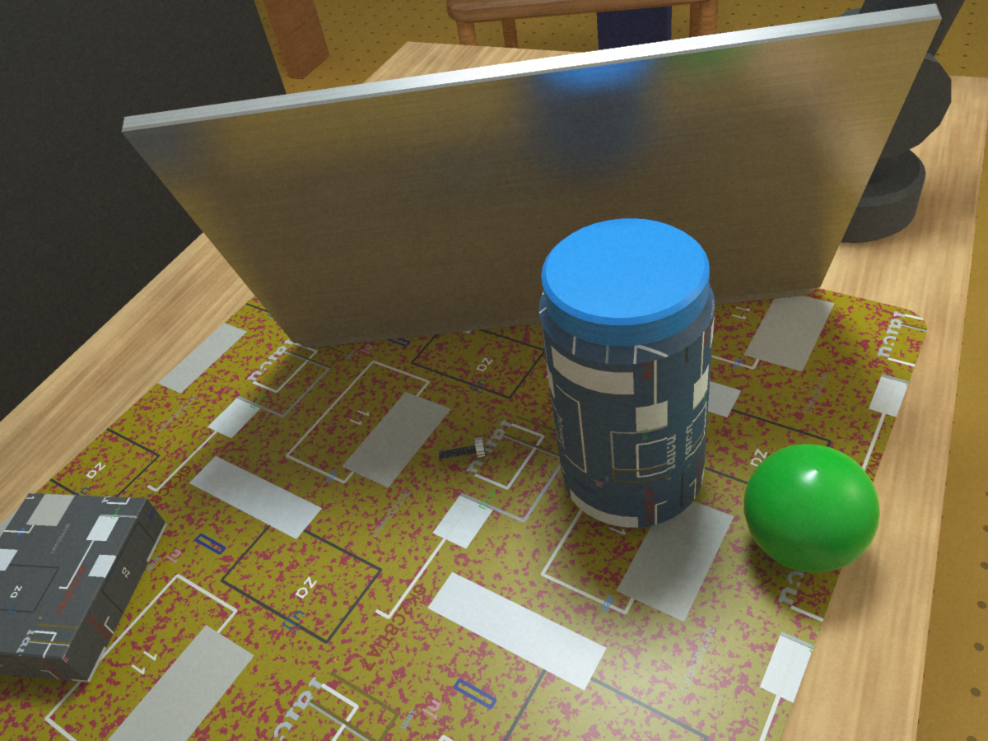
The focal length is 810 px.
Prompt: How far into the scene is the laptop located at x=539, y=167, counting from the camera?
Response: 37.5 cm

Prompt: Note to self: check how much farther the bolt located at x=465, y=450 is from the camera than the ball located at x=811, y=508.
Response: 10.5 cm

Prompt: What's the z-distance of the box located at x=70, y=580 from the camera?
Response: 39.6 cm

